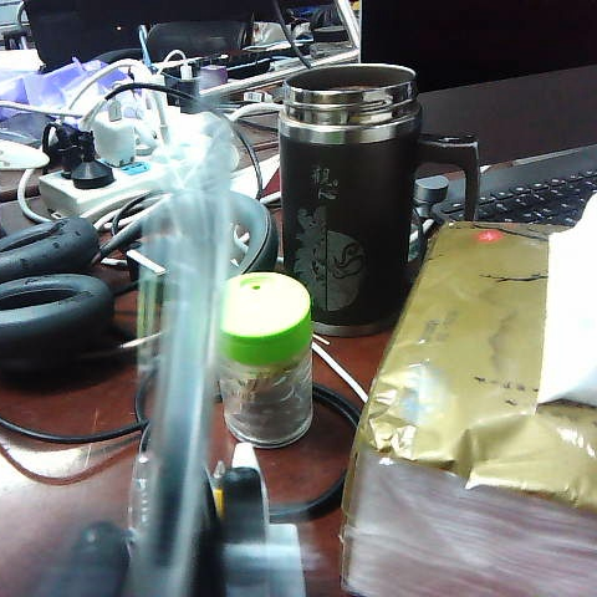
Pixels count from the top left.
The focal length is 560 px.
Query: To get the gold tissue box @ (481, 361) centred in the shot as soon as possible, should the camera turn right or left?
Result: right
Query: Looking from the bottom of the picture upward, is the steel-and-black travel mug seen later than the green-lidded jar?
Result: yes
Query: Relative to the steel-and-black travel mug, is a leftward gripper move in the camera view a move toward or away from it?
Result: away from
